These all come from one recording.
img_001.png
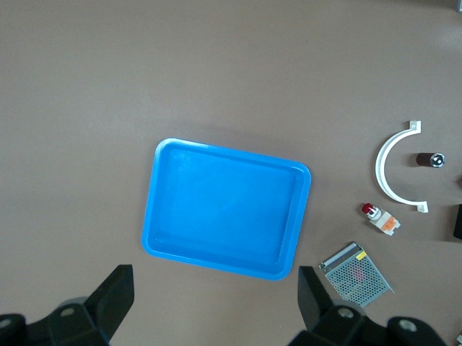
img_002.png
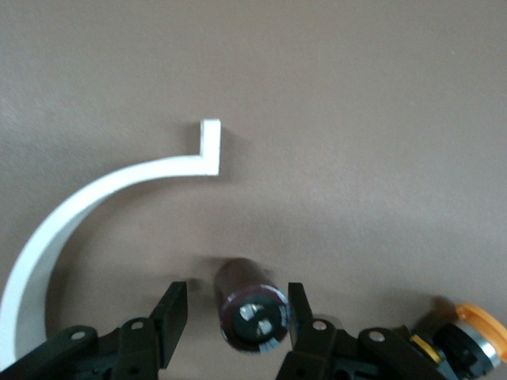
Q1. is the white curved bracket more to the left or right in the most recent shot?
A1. Left

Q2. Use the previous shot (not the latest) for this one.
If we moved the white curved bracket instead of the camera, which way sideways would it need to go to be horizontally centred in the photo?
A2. Left

